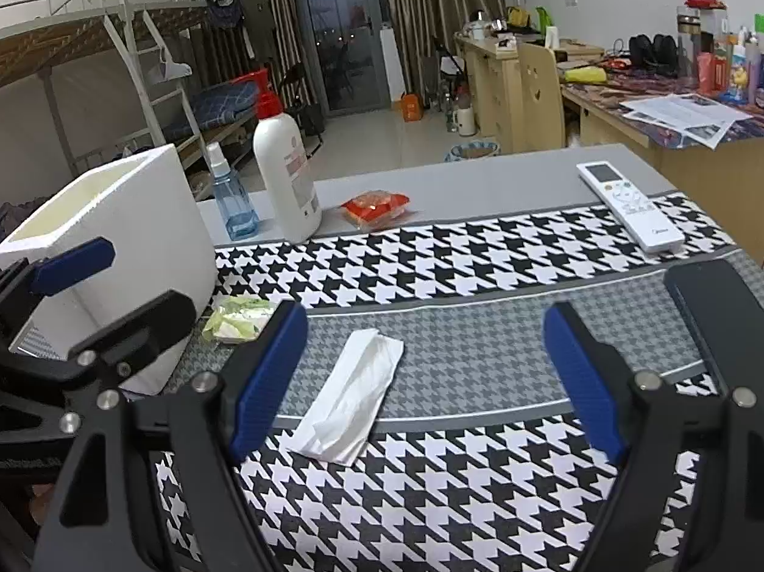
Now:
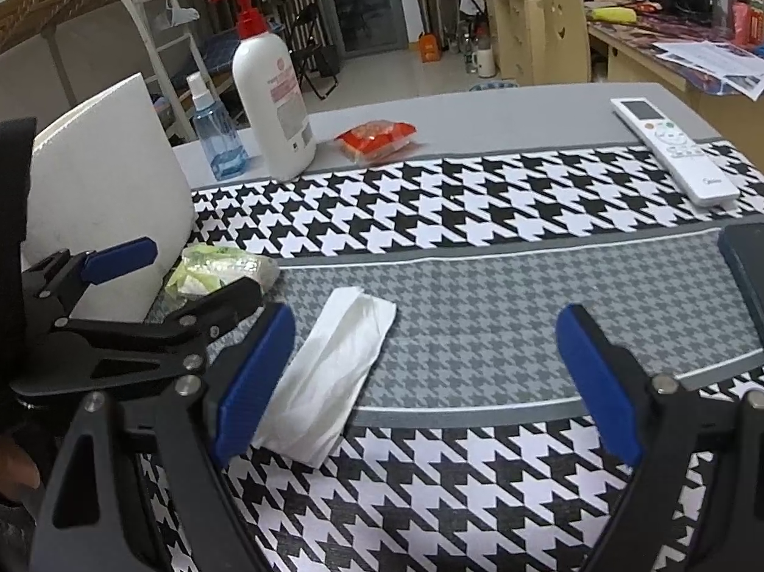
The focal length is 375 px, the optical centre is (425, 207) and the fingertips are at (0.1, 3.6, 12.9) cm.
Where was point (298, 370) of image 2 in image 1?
[329, 392]
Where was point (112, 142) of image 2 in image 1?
[152, 204]
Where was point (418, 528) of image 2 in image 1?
[432, 504]
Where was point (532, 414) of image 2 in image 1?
[513, 416]
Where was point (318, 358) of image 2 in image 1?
[347, 382]
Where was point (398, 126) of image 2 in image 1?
[394, 197]
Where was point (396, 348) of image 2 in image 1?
[405, 375]
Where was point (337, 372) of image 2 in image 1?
[361, 392]
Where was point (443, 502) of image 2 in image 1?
[450, 484]
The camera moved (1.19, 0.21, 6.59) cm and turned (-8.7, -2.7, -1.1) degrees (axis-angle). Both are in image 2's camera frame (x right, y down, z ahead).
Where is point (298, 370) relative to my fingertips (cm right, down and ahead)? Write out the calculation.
Match in image 1: (329, 392)
Lens distortion: significant, but it mostly cancels in the depth
With the camera's turn undone = (329, 392) rotated by (8.7, 2.7, 1.1) degrees = (350, 323)
Shift in x = 350 − 298 = 52 px
Pixels from centre = 350 − 425 = -75 px
Depth = (focal length × move right − pixels from centre × move ahead) ÷ shift = (375 × 1.19 − (-75) × 6.59) ÷ 52 = (446.25 − (-494.25)) ÷ 52 = 940.5 ÷ 52 = 18.1 cm
Right of the camera ≈ -6.8 cm
Down from the camera ≈ 8.8 cm
Offset = (right, down, depth) − fingertips = (-6.8, 8.8, 18.1) − (0.1, 3.6, 12.9) = (-6.9, 5.2, 5.2) cm
Would the fingertips close on that exact spot? no
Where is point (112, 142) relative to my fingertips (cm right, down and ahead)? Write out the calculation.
Match in image 1: (152, 204)
Lens distortion: too large to triangulate
Estimated depth ≈ 20.8 cm
Right of the camera ≈ -23.9 cm
Down from the camera ≈ -4.9 cm
Offset = (right, down, depth) − fingertips = (-23.9, -4.9, 20.8) − (0.1, 3.6, 12.9) = (-24.0, -8.5, 7.9) cm
Would the fingertips close on that exact spot? no
